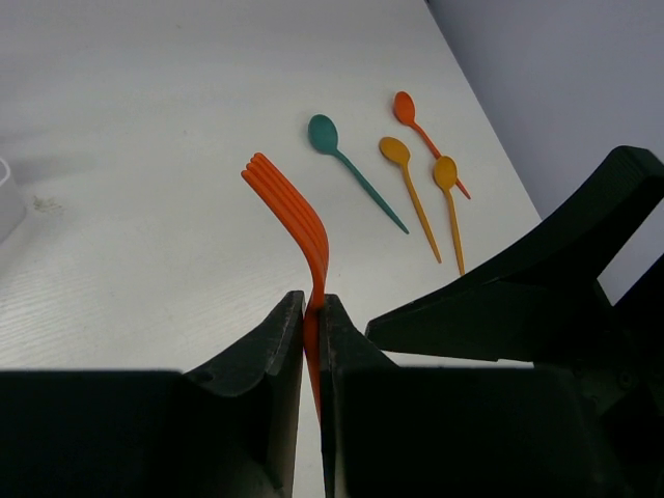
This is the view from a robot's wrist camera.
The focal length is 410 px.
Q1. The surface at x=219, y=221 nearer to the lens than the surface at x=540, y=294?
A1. no

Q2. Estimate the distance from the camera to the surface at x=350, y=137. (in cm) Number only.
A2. 49.6

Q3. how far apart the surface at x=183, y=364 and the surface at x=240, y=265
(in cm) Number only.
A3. 10.2

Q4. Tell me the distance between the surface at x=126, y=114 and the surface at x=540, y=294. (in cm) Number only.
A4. 37.6

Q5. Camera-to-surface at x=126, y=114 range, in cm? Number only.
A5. 37.3

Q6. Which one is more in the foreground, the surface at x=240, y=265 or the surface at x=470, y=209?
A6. surface at x=240, y=265

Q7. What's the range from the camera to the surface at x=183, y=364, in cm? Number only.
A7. 33.3

